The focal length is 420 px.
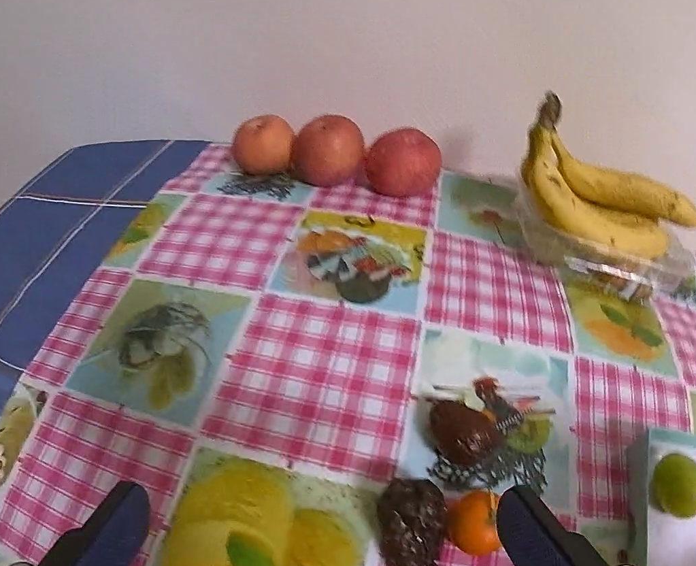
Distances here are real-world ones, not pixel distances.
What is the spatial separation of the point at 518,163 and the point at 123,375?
1.517 ft

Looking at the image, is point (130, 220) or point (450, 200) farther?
point (450, 200)

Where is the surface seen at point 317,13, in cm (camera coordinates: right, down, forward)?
(-2.8, -30.7, 40.1)

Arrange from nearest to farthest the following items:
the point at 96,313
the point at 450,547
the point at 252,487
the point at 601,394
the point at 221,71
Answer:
the point at 450,547, the point at 252,487, the point at 601,394, the point at 96,313, the point at 221,71

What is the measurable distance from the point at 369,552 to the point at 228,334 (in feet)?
0.58

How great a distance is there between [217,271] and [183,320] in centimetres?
5.4

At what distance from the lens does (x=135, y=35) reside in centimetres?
44.3

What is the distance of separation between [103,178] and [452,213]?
429 millimetres

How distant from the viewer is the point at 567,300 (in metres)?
0.33

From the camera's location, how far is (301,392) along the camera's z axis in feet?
0.85

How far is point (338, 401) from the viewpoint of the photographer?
0.26 meters

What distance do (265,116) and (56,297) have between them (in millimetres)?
286

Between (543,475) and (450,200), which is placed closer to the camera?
(543,475)

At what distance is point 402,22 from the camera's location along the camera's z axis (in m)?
0.39

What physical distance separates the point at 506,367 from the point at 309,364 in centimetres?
14.0

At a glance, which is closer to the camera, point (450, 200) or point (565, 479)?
point (565, 479)

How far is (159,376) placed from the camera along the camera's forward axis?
26.3 cm

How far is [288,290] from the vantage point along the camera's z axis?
32.1 centimetres

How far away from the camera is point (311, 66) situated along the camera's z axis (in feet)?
1.46

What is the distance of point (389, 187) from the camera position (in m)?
0.41

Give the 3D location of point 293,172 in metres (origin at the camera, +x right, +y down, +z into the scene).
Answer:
(-0.059, -0.125, 0.456)

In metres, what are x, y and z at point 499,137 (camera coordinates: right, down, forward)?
(0.175, -0.175, 0.445)

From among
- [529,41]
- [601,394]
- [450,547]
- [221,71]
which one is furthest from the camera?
[221,71]
